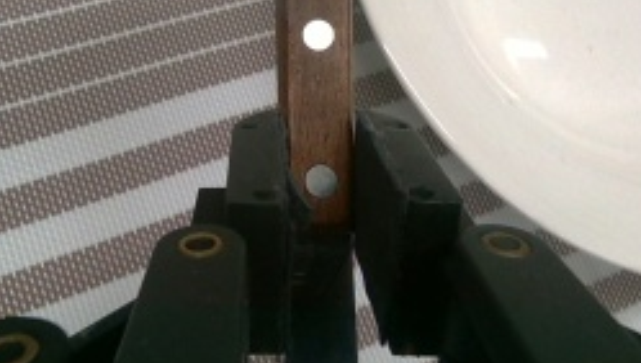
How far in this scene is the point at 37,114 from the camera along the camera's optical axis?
15.3 centimetres

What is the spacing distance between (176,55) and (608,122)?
0.149 m

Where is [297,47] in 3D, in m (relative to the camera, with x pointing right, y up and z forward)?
(-0.004, 0.024, 0.097)

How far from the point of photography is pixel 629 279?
20.2 cm

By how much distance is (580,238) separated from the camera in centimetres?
15.9

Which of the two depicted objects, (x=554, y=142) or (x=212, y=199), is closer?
(x=212, y=199)

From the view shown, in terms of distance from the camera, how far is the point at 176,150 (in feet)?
0.536

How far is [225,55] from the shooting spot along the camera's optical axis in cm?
17.4

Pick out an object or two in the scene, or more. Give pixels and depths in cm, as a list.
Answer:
- brown wooden handle (310, 11): 9.7 cm
- dark blade (323, 359): 9.6 cm

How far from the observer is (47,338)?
5.9cm

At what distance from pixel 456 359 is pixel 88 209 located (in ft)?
0.370

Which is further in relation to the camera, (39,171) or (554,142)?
(554,142)

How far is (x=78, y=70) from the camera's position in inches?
6.27

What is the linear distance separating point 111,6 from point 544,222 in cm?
14.0

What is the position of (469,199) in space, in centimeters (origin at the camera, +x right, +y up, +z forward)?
(4.8, -0.6, 18.9)

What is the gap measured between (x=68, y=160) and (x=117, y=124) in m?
0.017

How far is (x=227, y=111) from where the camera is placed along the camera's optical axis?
171mm

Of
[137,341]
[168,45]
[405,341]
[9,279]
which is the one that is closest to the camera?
[137,341]
